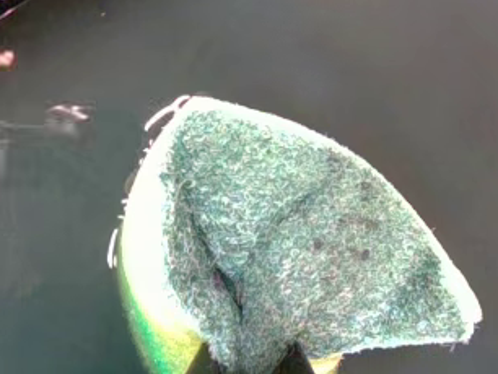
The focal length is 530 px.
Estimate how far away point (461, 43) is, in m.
0.125
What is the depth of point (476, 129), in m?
0.127
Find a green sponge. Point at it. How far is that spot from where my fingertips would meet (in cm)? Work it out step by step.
Where the fingertips would meet: at (248, 371), depth ≈ 9.5 cm
Green sponge: at (282, 254), depth ≈ 9.1 cm
Ahead = object depth - fingertip depth = 9.1 - 9.5 = -0.4 cm
Right of the fingertips ≈ 0.6 cm
Down from the fingertips ≈ -2.2 cm
Total distance = √(ahead² + right² + down²) = √((-0.4)² + 0.6² + (-2.2)²) = 2.3 cm
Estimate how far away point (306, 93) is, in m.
0.115
